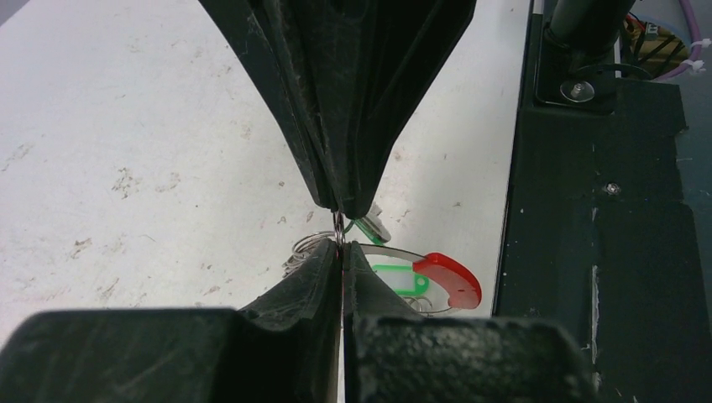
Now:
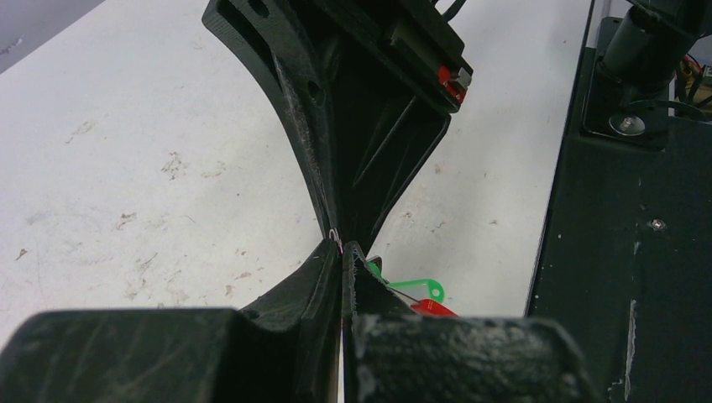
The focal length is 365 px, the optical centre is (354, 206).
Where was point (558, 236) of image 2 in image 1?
[521, 211]
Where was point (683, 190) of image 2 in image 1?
[634, 151]
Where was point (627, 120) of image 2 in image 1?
[577, 86]
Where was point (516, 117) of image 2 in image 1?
[471, 93]
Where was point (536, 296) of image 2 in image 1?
[504, 274]
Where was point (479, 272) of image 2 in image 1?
hidden
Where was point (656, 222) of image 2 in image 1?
[610, 187]
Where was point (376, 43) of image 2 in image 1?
moved
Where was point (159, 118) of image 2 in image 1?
[103, 133]
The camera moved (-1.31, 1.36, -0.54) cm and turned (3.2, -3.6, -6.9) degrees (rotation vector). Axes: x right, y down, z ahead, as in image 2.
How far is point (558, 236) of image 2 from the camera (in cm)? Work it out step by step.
In image 1: (521, 211)
Lens distortion: small
Corrected for the turn = (521, 211) rotated by (-3.2, 3.6, 6.9) degrees = (547, 254)
Disparity in y = 254 - 236 = 18 px
Pixels from centre = 254 - 206 = 48 px
Depth = (focal length * move down - pixels from centre * move ahead) / disparity = (365 * 1.36 - 48 * (-0.54)) / 18 = (496.4 - (-25.92)) / 18 = 522.32 / 18 = 29.0 cm
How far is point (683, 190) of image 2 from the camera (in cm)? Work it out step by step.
In image 1: (634, 151)
Lens distortion: small
Corrected for the turn = (634, 151) rotated by (-3.2, 3.6, 6.9) degrees = (675, 206)
Disparity in y = 206 - 190 = 16 px
Pixels from centre = 206 - 206 = 0 px
Depth = (focal length * move down - pixels from centre * move ahead) / disparity = (365 * 1.36 - 0 * (-0.54)) / 16 = (496.4 - 0) / 16 = 496.4 / 16 = 31.0 cm
